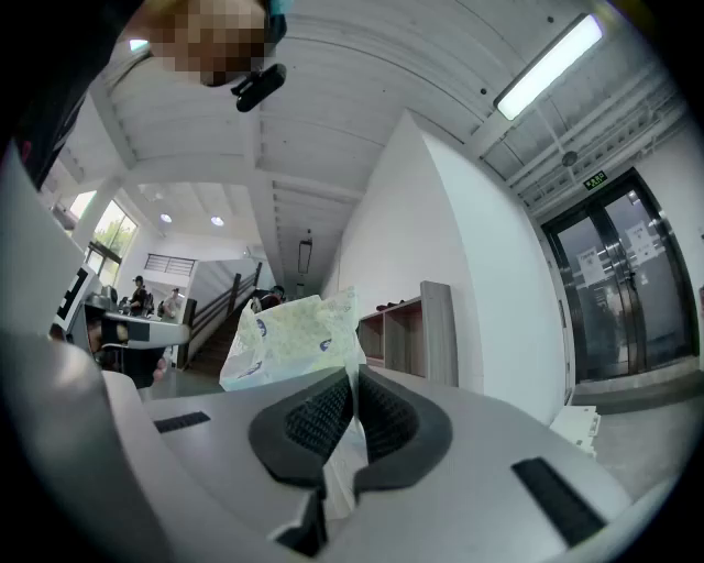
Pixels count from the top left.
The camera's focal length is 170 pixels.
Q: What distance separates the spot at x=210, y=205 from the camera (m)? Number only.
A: 2.40
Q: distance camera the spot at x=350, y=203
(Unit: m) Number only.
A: 2.39
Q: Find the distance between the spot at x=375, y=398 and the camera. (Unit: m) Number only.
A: 0.08
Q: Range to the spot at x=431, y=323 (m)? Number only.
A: 0.50
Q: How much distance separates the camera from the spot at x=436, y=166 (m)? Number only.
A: 0.72
